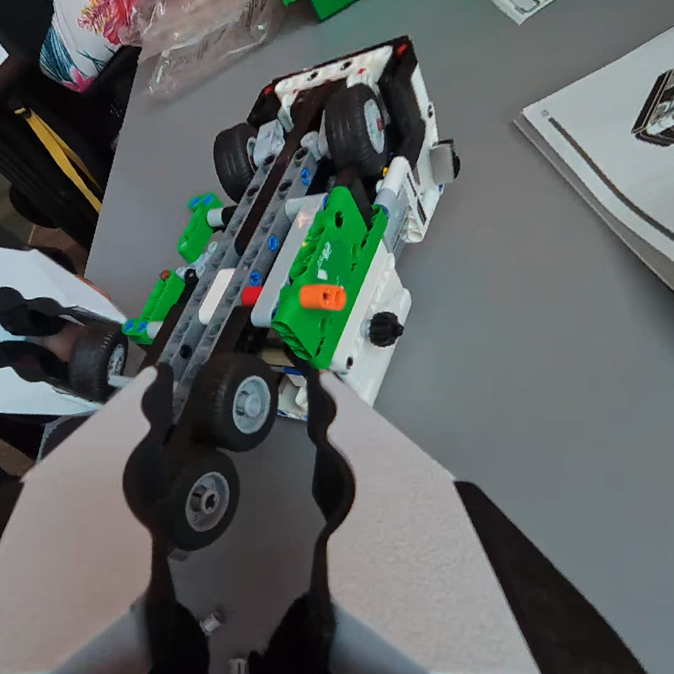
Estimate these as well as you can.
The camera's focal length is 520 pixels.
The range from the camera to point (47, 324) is 250 millimetres.
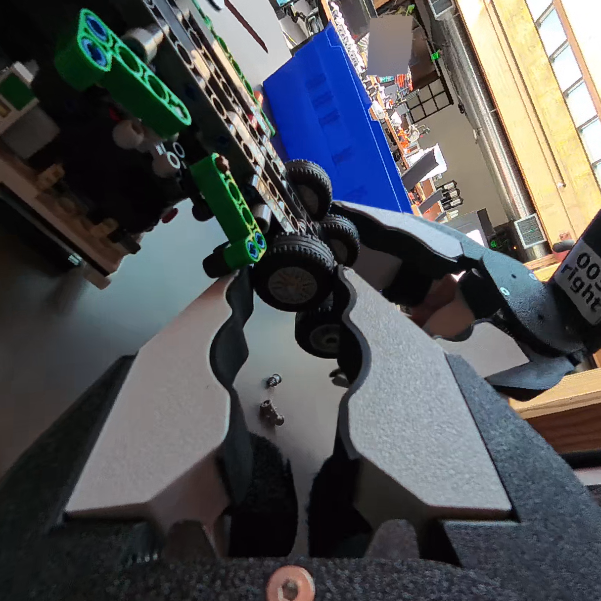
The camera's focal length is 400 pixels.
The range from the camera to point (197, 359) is 92 millimetres.
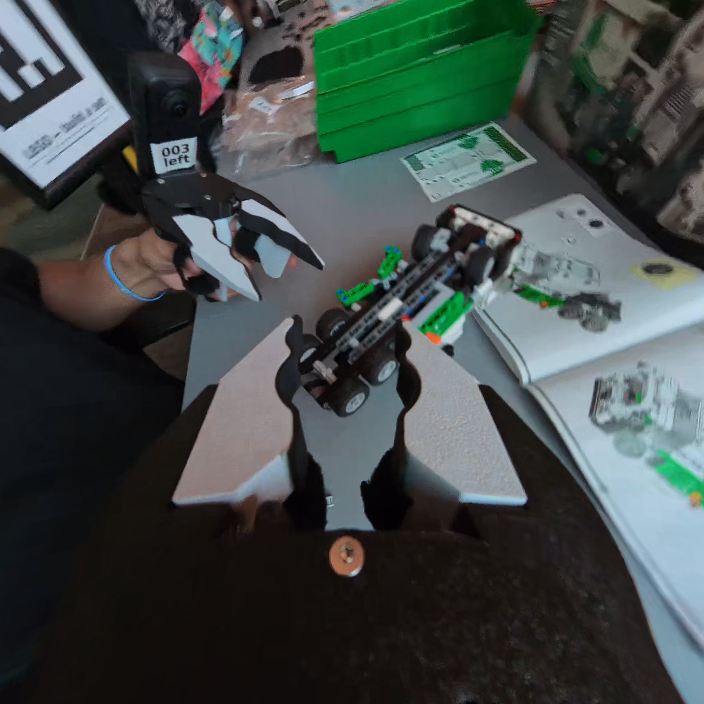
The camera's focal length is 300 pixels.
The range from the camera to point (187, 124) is 240 millimetres.
